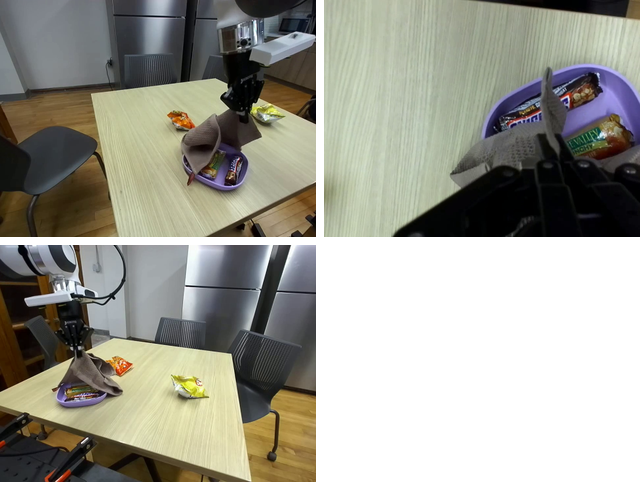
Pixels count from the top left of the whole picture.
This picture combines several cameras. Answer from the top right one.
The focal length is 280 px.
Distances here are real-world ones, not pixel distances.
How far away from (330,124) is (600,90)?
357mm

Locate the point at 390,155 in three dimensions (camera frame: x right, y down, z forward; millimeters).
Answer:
(-124, 51, 390)

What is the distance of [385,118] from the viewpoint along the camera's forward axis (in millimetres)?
386

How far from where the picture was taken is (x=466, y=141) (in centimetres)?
36.5

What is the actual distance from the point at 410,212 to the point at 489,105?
0.19m

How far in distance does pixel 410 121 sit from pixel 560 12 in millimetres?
232

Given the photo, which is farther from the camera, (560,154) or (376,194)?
(376,194)

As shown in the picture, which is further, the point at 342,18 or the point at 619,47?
the point at 342,18

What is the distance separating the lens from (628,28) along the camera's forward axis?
310mm

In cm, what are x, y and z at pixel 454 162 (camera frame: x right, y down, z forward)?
(-3.6, 5.8, 37.2)

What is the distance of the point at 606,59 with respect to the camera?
31.9cm

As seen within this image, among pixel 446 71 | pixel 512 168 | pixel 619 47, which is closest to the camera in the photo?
pixel 512 168

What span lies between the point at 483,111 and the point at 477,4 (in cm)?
13.1

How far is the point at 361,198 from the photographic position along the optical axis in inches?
16.01

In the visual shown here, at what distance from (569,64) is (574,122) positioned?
7.0 cm

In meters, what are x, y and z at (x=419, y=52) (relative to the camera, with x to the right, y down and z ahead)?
(-0.079, -0.084, 0.365)

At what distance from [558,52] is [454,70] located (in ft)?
0.43

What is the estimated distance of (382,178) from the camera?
1.300 feet

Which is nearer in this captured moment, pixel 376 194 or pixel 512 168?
pixel 512 168

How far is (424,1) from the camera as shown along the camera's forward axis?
1.171ft

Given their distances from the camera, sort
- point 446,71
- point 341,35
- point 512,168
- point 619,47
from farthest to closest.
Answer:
point 341,35
point 446,71
point 619,47
point 512,168

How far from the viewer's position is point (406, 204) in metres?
0.39

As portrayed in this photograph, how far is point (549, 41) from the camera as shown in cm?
33.0
